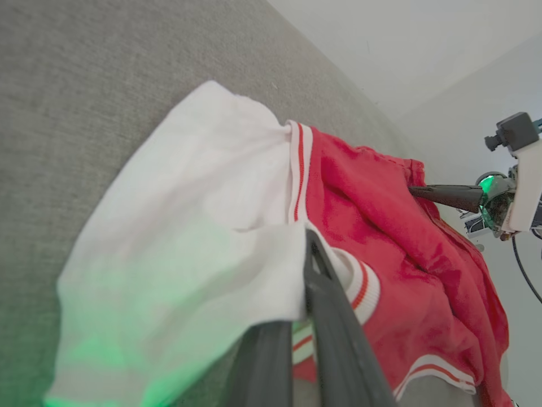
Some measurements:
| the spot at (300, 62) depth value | 24 centimetres |
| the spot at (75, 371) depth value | 8 centimetres |
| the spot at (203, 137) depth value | 12 centimetres |
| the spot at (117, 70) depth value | 12 centimetres |
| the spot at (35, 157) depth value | 9 centimetres |
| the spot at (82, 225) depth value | 9 centimetres |
